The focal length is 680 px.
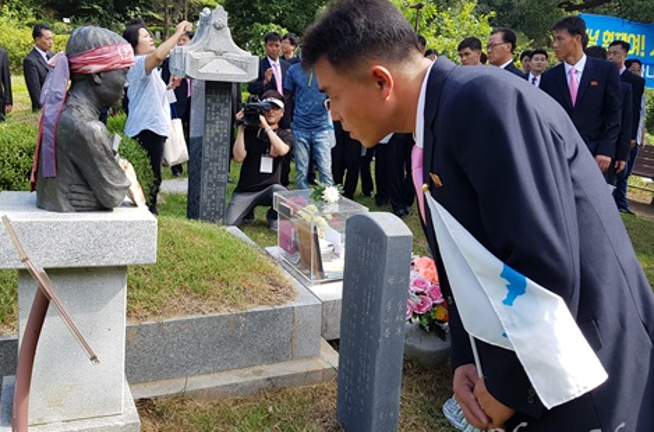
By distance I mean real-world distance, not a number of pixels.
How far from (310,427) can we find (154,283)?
1161 millimetres

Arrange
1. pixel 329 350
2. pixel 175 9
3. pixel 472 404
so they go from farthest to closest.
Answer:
pixel 175 9
pixel 329 350
pixel 472 404

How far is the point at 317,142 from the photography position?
7.54 meters

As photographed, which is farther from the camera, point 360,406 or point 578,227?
point 360,406

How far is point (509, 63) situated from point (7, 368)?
5.81 meters

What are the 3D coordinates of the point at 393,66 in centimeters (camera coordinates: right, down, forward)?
(15, -33, 151)

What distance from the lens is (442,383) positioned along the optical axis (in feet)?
13.5

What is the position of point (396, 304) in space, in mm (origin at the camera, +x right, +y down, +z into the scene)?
(330, 420, 3256)

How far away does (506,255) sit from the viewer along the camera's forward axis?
130 centimetres

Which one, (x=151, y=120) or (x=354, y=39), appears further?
(x=151, y=120)

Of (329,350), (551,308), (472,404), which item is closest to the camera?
(551,308)

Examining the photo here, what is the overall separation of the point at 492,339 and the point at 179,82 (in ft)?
27.1

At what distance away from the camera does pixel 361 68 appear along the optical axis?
59.4 inches

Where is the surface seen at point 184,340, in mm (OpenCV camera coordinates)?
(-758, 665, 3602)

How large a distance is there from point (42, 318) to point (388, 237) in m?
1.62

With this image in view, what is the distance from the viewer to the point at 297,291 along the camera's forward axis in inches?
163

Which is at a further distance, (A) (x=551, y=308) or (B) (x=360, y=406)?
(B) (x=360, y=406)

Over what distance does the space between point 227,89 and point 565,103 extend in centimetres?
338

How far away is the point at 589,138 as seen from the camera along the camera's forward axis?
6998 mm

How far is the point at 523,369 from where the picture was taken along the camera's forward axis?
1336 mm

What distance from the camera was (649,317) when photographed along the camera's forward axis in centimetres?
149

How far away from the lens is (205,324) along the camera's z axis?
3626mm

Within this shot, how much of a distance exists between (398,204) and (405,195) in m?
0.13
